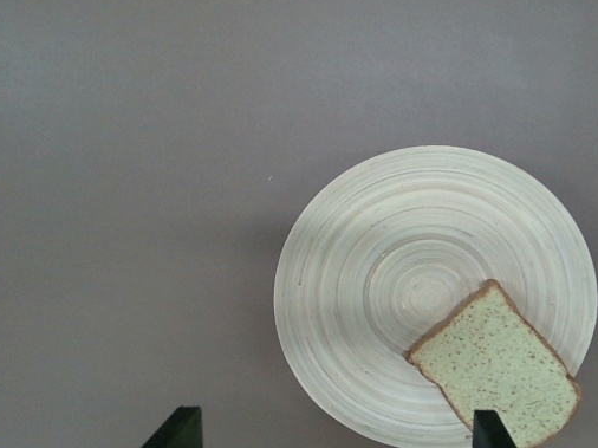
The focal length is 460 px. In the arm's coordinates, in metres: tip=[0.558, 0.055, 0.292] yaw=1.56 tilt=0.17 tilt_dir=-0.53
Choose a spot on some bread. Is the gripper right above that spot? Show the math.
Bread: pixel (487, 358)
Where the gripper would land: (382, 241)
Error right in the picture ≈ 0.099 m
Error up in the picture ≈ -0.107 m
Picture right, in the arm's axes = (cos(yaw), sin(yaw)) = (cos(1.56), sin(1.56)) = (0.011, 1.000)
Picture up, in the arm's axes = (-sin(yaw), cos(yaw)) = (-1.000, 0.011)
Move = error right * picture right + error up * picture up = 0.099 * (0.011, 1.000) + (-0.107) * (-1.000, 0.011) = (0.108, 0.098) m
New position = tip + move = (0.558, 0.055) + (0.108, 0.098) = (0.666, 0.153) m
Distance to move = sqrt(0.108^2 + 0.098^2) = 0.146 m
Lined up (within 0.02 m)? 0.146 >= 0.02, so no
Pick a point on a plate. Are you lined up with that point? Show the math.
Plate: pixel (405, 233)
Where the gripper would land: (382, 241)
Error right in the picture ≈ 0.023 m
Error up in the picture ≈ 0.007 m
Picture right, in the arm's axes = (cos(yaw), sin(yaw)) = (cos(1.56), sin(1.56)) = (0.011, 1.000)
Picture up, in the arm's axes = (-sin(yaw), cos(yaw)) = (-1.000, 0.011)
Move = error right * picture right + error up * picture up = 0.023 * (0.011, 1.000) + 0.007 * (-1.000, 0.011) = (-0.007, 0.023) m
New position = tip + move = (0.558, 0.055) + (-0.007, 0.023) = (0.551, 0.078) m
Distance to move = sqrt((-0.007)^2 + 0.023^2) = 0.024 m
Lined up (within 0.02 m)? 0.024 >= 0.02, so no
